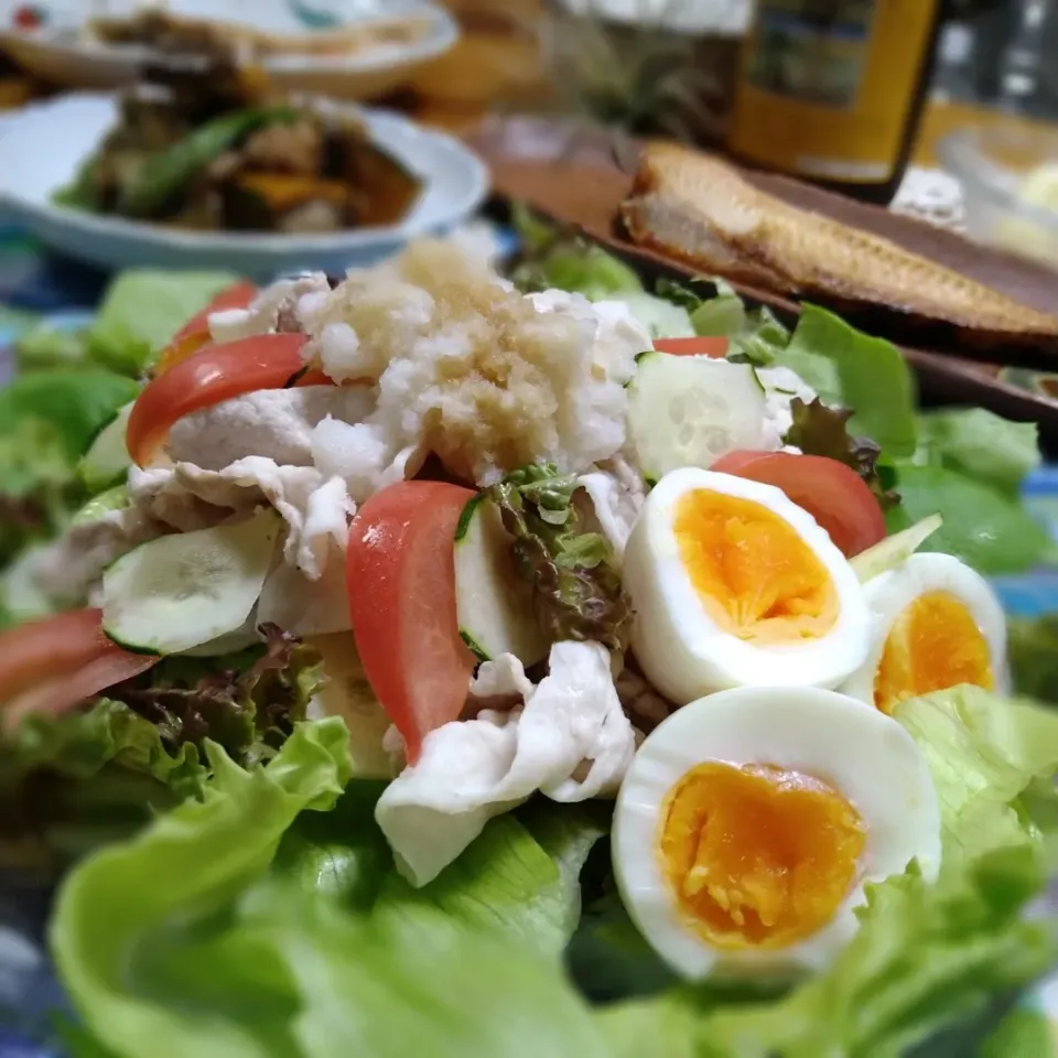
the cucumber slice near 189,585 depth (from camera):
27 cm
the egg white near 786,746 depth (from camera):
25 cm
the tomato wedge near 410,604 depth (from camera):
26 cm
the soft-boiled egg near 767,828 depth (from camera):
24 cm
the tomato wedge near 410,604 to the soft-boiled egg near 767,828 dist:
6 cm
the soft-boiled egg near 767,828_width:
4 cm
